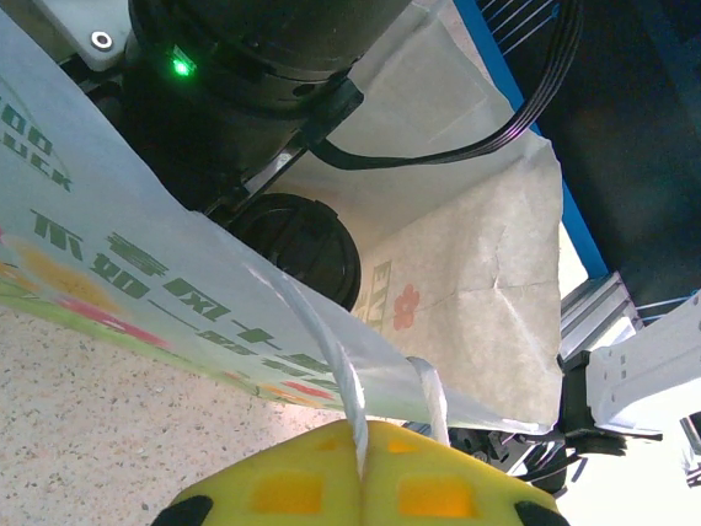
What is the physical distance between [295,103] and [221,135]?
0.024 meters

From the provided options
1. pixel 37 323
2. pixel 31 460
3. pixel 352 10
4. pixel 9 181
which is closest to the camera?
pixel 352 10

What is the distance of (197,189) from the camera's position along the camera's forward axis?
0.156m

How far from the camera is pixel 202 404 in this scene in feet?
1.150

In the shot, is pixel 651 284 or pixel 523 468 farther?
pixel 651 284

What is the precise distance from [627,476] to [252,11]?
0.699 meters

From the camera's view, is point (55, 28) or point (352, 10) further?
point (55, 28)

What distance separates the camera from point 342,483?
2.64 inches

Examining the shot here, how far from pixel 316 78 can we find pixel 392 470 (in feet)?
0.298

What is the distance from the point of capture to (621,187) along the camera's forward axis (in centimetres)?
65.9

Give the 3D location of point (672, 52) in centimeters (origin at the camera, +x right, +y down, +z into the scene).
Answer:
(38.6, -25.3, 57.0)

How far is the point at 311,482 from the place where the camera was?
70 millimetres

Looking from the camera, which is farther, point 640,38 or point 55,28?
point 640,38

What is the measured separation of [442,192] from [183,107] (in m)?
0.160

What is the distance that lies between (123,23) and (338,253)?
0.148 metres

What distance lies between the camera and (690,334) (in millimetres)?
264

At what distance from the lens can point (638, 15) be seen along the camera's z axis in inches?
22.90

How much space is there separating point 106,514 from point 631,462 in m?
0.610

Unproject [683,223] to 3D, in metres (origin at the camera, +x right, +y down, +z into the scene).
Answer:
(0.435, -0.052, 0.617)

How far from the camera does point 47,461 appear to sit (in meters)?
0.293

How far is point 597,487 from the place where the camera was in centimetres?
55.8

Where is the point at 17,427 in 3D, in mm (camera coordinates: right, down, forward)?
(-204, 101, 291)

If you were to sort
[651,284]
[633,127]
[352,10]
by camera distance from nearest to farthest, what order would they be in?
[352,10]
[633,127]
[651,284]
